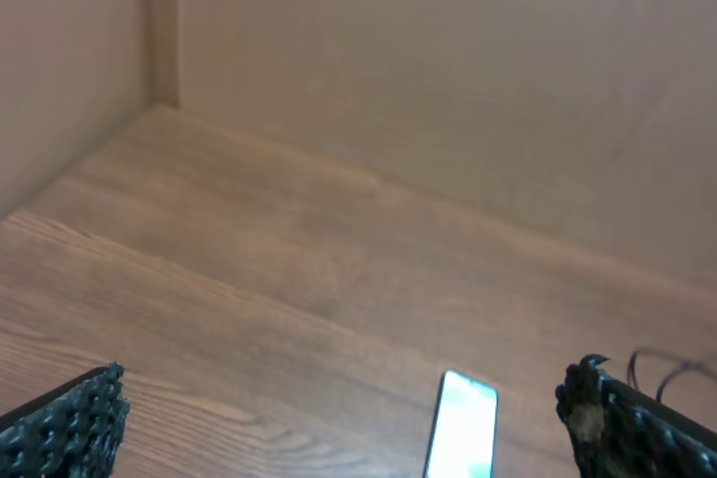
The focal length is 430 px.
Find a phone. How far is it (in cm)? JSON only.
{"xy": [466, 424], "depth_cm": 54.3}
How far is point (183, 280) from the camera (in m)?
0.61
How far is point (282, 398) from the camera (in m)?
0.52
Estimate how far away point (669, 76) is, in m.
0.63
